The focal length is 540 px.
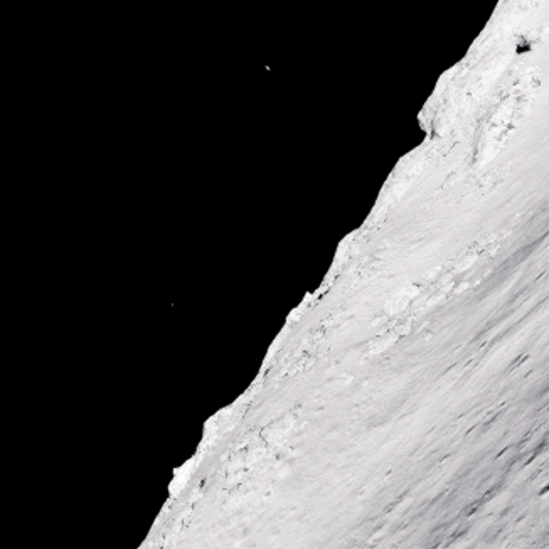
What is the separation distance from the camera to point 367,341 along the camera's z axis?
35.6 meters

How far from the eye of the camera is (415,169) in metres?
65.2

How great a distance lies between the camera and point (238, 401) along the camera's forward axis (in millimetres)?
51897

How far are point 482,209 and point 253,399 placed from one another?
2317cm

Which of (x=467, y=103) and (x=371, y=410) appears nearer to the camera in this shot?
(x=371, y=410)

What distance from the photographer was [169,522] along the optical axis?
4110 centimetres

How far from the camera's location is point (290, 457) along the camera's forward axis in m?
30.5

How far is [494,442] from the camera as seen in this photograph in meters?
15.7

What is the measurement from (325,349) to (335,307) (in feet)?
24.6

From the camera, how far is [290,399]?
37.4m

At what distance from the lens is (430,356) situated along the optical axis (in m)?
27.3

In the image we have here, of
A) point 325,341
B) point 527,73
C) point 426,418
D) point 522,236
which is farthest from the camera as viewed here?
point 527,73

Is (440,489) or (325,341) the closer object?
(440,489)

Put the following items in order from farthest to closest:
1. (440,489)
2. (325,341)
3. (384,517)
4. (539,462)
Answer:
(325,341)
(384,517)
(440,489)
(539,462)

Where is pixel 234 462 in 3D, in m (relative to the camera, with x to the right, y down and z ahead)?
(-2.75, 12.89, 35.50)

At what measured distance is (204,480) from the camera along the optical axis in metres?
40.7

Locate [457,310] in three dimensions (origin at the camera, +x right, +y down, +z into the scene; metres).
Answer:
(9.48, 2.08, 29.36)

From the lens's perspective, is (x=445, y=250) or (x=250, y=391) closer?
(x=445, y=250)

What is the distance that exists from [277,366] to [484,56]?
4650 centimetres

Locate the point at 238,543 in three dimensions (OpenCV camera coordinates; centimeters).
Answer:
(-199, 1464, 2788)

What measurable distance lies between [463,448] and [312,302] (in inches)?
1464

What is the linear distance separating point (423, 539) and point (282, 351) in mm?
36625

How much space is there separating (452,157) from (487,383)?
41.4m
